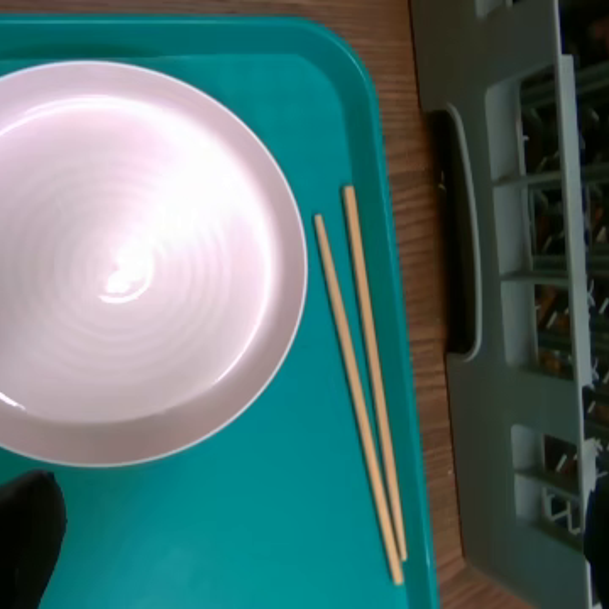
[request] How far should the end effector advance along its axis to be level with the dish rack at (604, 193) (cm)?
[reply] about 31.5 cm
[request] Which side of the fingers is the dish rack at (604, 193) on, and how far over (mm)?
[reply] right: 198 mm
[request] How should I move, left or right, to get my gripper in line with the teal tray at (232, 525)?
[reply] left
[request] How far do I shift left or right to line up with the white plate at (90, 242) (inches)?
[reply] left: 4.4 in
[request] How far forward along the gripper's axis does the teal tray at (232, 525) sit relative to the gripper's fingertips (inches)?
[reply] about 5.9 in
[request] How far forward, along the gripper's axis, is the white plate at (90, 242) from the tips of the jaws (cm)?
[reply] about 17.6 cm
